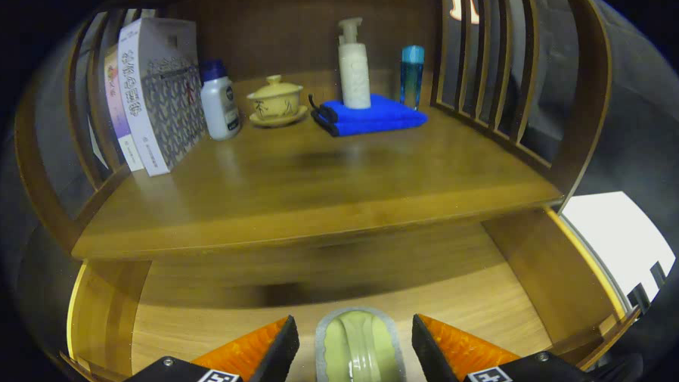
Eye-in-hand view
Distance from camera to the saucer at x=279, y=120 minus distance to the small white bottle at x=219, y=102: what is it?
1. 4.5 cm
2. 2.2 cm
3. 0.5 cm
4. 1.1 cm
1
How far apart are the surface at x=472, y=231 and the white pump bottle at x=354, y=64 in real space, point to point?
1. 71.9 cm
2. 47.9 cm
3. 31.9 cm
3
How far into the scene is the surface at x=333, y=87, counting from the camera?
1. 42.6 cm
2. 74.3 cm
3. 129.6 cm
1
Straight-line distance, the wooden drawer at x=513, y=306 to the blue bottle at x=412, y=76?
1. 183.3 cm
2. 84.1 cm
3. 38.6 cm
3
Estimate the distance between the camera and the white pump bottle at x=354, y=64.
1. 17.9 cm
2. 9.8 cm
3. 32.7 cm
3
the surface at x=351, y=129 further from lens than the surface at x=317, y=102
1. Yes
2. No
2
